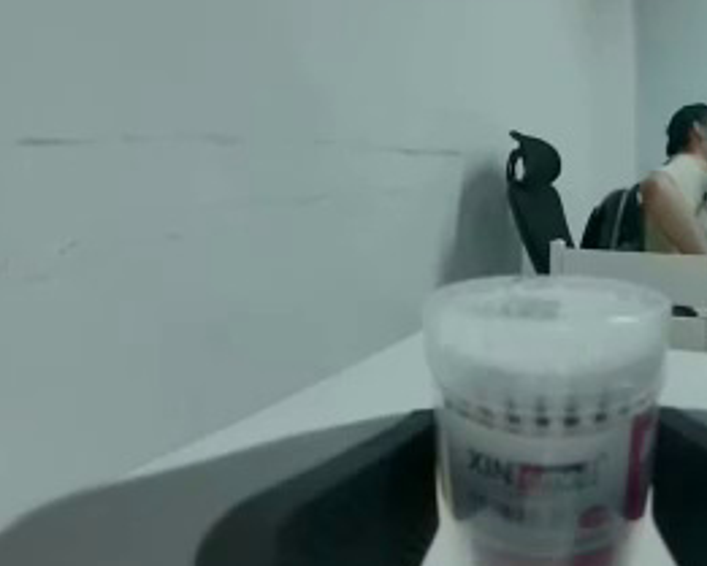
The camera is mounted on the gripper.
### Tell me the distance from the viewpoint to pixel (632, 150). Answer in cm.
Depth: 194.2 centimeters.

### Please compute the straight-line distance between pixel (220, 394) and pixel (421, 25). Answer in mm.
About 923 millimeters apart.

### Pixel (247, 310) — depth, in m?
It's 0.758 meters away.

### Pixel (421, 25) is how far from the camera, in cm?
It's roughly 93.1 centimeters from the lens.

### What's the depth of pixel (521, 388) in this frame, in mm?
The depth is 67 millimeters.

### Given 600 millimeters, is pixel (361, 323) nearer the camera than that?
No.

